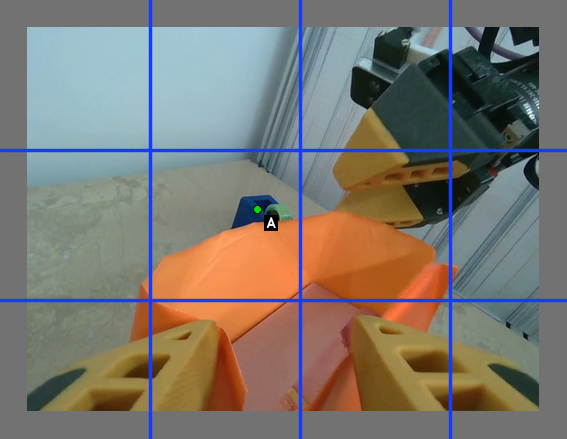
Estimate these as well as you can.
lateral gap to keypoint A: 3.6 centimetres to the left.
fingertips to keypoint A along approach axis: 34.1 centimetres.
